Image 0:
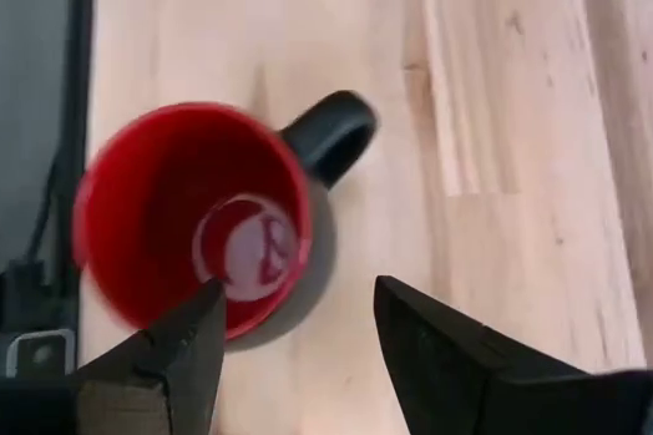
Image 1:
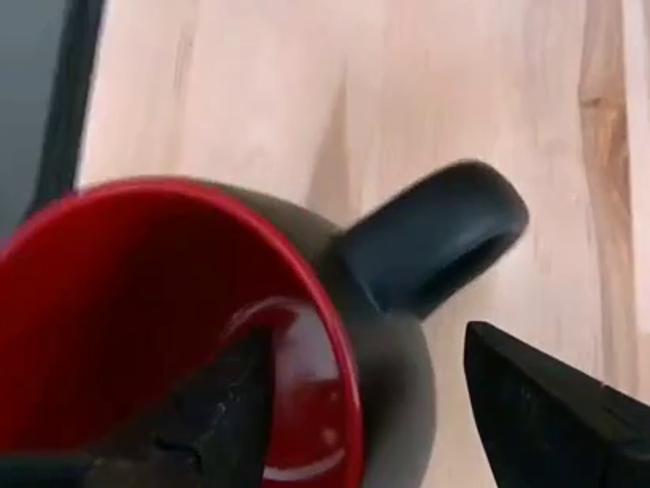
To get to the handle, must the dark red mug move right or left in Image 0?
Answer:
right
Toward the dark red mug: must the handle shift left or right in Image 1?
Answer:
left
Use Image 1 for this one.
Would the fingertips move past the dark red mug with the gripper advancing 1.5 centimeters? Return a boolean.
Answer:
false
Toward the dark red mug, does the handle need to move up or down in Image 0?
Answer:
down
